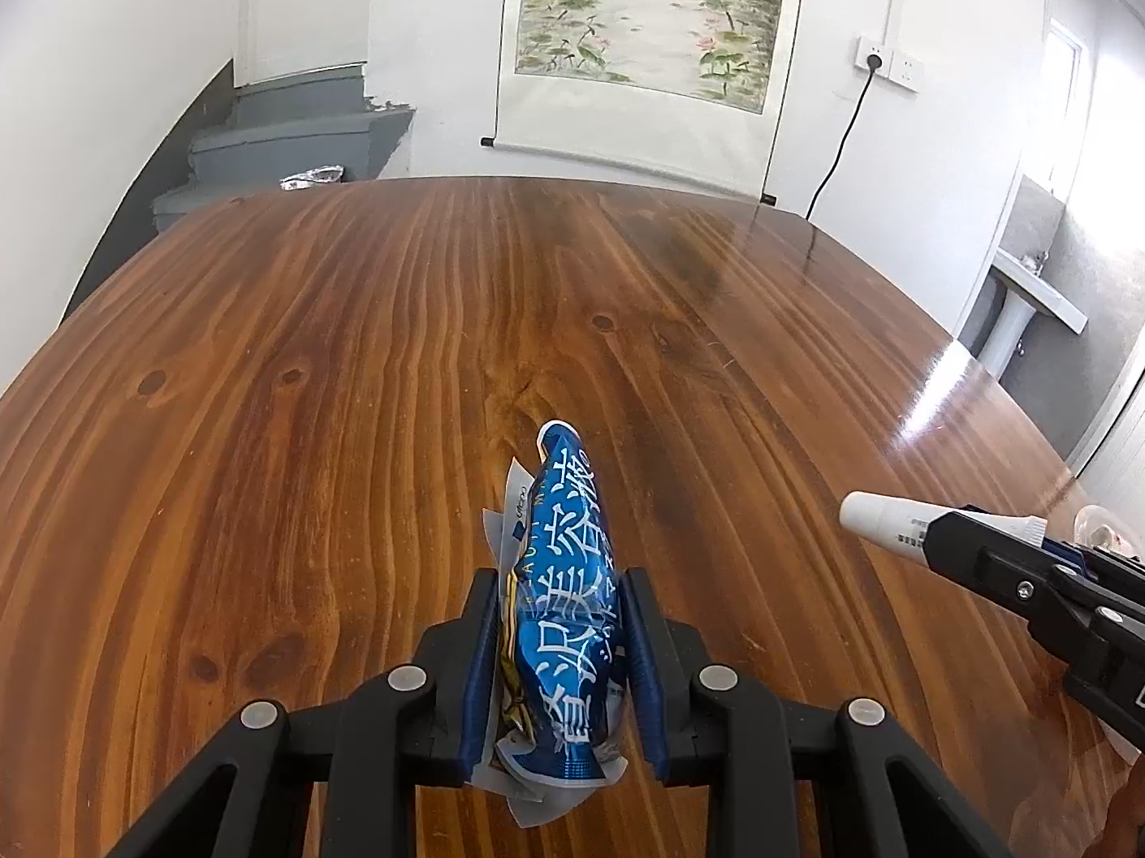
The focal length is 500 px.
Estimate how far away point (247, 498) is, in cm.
19.7
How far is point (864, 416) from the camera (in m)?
0.293
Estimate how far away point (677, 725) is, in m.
0.071
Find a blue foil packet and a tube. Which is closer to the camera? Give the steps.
Blue foil packet: at (562, 629), depth ≈ 9.2 cm
Tube: at (896, 523), depth ≈ 13.3 cm
Comparison: 9.2 < 13.3
Closer to the camera: blue foil packet
